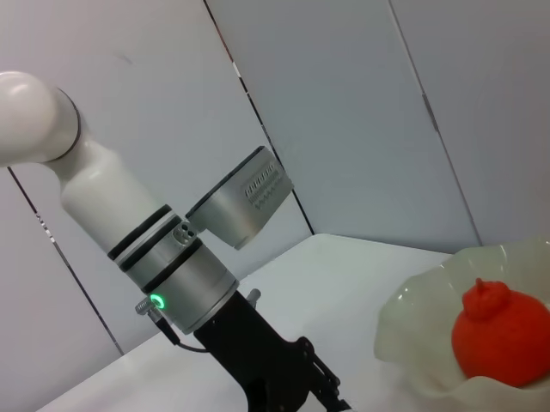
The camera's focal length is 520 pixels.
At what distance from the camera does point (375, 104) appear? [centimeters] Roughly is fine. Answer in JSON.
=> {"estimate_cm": 68}
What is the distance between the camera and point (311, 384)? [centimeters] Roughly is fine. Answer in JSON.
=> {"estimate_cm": 39}
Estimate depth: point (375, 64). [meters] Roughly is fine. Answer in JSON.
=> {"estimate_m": 0.64}
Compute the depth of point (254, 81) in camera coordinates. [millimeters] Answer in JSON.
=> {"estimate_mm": 905}
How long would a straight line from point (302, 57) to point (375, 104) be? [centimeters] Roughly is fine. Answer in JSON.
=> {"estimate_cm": 15}
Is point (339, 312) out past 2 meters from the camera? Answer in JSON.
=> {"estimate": false}
